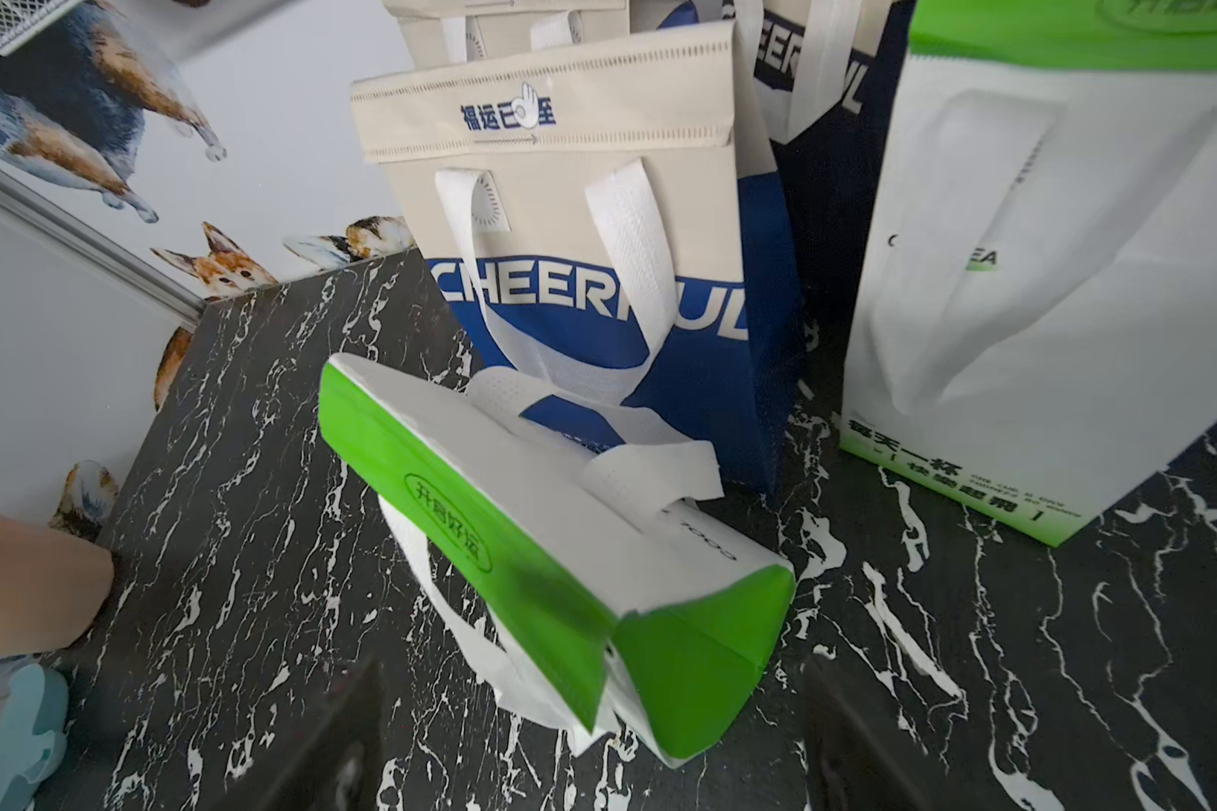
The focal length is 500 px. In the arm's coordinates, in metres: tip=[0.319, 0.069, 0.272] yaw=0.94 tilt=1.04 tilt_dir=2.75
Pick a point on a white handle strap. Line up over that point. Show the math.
White handle strap: at (623, 205)
Going straight down, the gripper lands at: (597, 682)
Gap right in the image ≈ -0.001 m
Gap up in the image ≈ 0.154 m
Image right, in the arm's axes = (cos(yaw), sin(yaw)) = (cos(0.94), sin(0.94)) = (0.590, 0.808)
Image up, in the arm's axes = (-sin(yaw), cos(yaw)) = (-0.808, 0.590)
Move = gap right * image right + gap up * image up = -0.001 * (0.590, 0.808) + 0.154 * (-0.808, 0.590) = (-0.125, 0.090) m
Target = tip + move = (0.319, 0.069) + (-0.125, 0.090) = (0.194, 0.159) m
Distance to move = sqrt((-0.125)^2 + 0.090^2) = 0.154 m
Lined up to begin with (within 0.02 m)? 0.154 >= 0.02, so no
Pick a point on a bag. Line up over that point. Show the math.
Bag: at (1099, 264)
Going straight down, the gripper lands at: (597, 682)
Gap right in the image ≈ 0.138 m
Gap up in the image ≈ 0.104 m
Image right, in the arm's axes = (cos(yaw), sin(yaw)) = (cos(0.94), sin(0.94)) = (0.590, 0.808)
Image up, in the arm's axes = (-sin(yaw), cos(yaw)) = (-0.808, 0.590)
Move = gap right * image right + gap up * image up = 0.138 * (0.590, 0.808) + 0.104 * (-0.808, 0.590) = (-0.003, 0.173) m
Target = tip + move = (0.319, 0.069) + (-0.003, 0.173) = (0.316, 0.242) m
Distance to move = sqrt((-0.003)^2 + 0.173^2) = 0.173 m
Lined up to begin with (within 0.02 m)? 0.173 >= 0.02, so no
